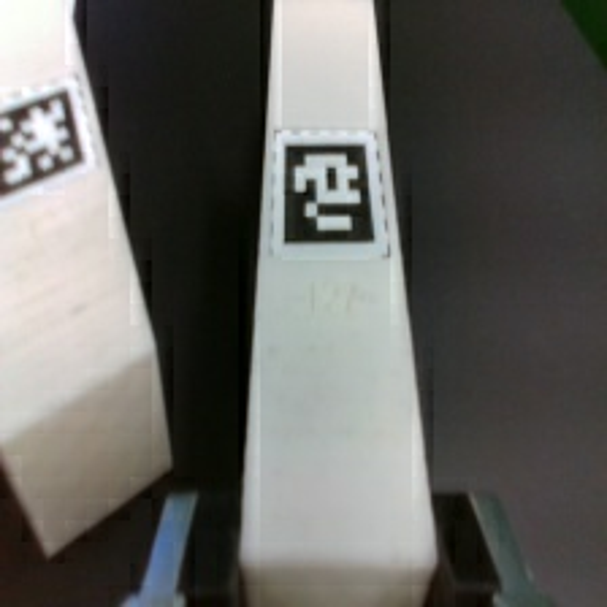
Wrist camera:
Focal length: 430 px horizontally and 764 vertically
Looking at the spot at (42,529) and the spot at (546,163), the one further back is the spot at (546,163).
The depth of the spot at (42,527) is 9.7 cm.
In this photo, of the spot at (44,524) and the spot at (505,415), the one closer to the camera is the spot at (44,524).
Of the spot at (472,345) and the spot at (20,142), the camera is farther from the spot at (472,345).
The distance separating the spot at (42,529) and the spot at (472,345) is roughly 12.4 cm.
